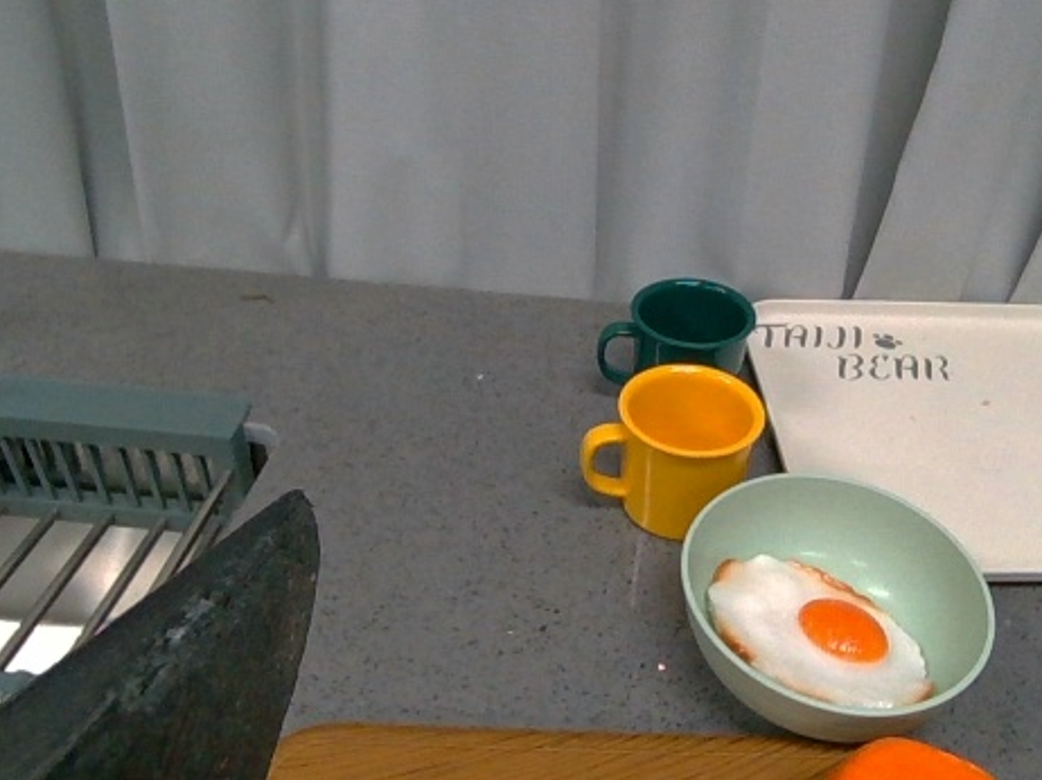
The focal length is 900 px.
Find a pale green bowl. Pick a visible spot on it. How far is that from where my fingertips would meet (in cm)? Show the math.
Where the fingertips would meet: at (694, 523), depth ≈ 10.2 cm
Pale green bowl: at (871, 539), depth ≈ 43.8 cm
Forward = object depth - fingertip depth = 43.8 - 10.2 = 33.6 cm
Right of the fingertips ≈ 12.1 cm
Down from the fingertips ≈ 6.9 cm
Total distance = √(forward² + right² + down²) = √(33.6² + 12.1² + 6.9²) = 36.4 cm
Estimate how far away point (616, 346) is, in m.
0.616
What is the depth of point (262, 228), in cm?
68.4
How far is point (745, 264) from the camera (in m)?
0.669
